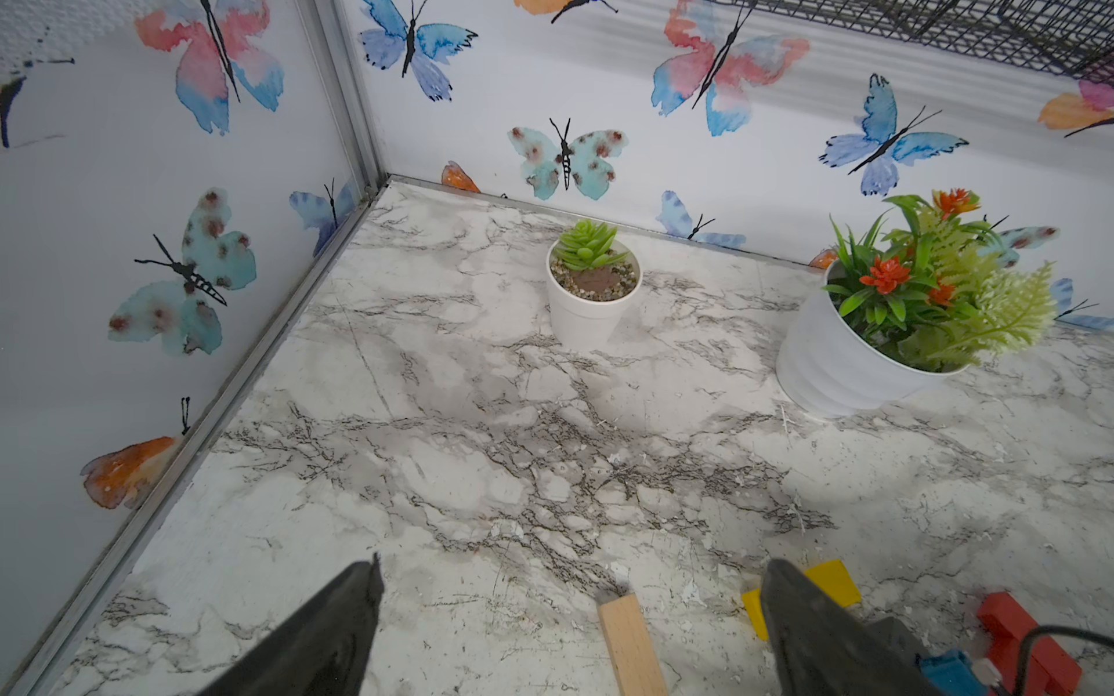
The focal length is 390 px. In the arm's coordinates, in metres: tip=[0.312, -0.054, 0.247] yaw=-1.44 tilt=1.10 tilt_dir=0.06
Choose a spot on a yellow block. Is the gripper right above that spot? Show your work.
Yellow block: at (829, 573)
Spot straight below the gripper: (515, 629)
Offset right in the image: about 0.250 m
Offset up in the image: about 0.036 m
Image right, in the arm's axes = (cos(yaw), sin(yaw)) = (cos(-1.44), sin(-1.44)) = (0.130, -0.991)
Image up, in the arm's axes = (-sin(yaw), cos(yaw)) = (0.991, 0.130)
Move = offset right * image right + offset up * image up = 0.250 * (0.130, -0.991) + 0.036 * (0.991, 0.130) = (0.068, -0.243) m
Target = tip + move = (0.312, -0.054) + (0.068, -0.243) = (0.380, -0.297) m
Length of the move = sqrt(0.068^2 + (-0.243)^2) = 0.252 m
Lined up (within 0.02 m)? 0.252 >= 0.02, so no
